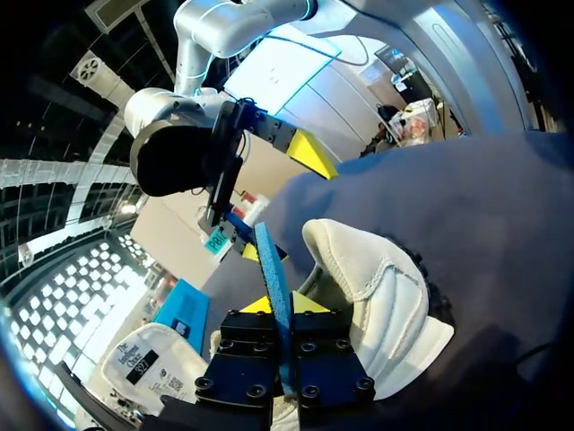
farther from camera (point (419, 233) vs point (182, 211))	Point (182, 211)
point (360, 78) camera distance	7 feet
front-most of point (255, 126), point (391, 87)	Point (255, 126)
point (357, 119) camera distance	7 feet
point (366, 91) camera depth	7 feet
